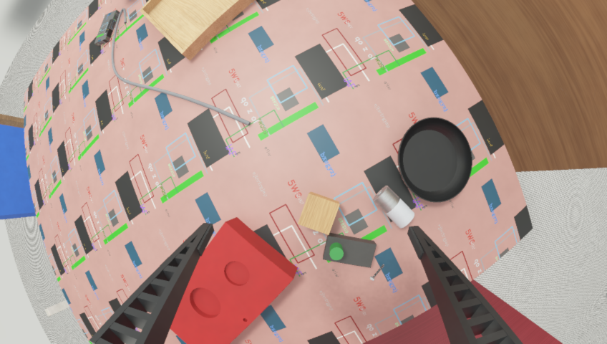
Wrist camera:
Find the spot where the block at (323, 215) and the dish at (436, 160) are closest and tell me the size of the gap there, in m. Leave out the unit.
0.081
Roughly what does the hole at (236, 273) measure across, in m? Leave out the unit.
0.033
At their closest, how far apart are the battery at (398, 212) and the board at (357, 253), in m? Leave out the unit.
0.034
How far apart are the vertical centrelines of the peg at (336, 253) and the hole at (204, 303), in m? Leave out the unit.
0.189
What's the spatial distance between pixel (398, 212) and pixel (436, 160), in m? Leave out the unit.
0.090
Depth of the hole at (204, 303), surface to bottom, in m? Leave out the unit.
0.009
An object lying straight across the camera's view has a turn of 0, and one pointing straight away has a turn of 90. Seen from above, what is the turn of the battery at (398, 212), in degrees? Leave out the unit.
44
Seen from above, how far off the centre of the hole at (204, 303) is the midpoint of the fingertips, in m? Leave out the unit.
0.208
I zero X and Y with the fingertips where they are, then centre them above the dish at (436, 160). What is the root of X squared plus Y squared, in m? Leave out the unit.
0.152
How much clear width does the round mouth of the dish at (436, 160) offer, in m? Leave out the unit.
0.103
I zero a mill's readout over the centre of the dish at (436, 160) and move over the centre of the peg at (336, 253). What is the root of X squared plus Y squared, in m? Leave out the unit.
0.165
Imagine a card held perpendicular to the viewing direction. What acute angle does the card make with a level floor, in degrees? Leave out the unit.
6
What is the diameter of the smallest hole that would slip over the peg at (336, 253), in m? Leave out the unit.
0.015
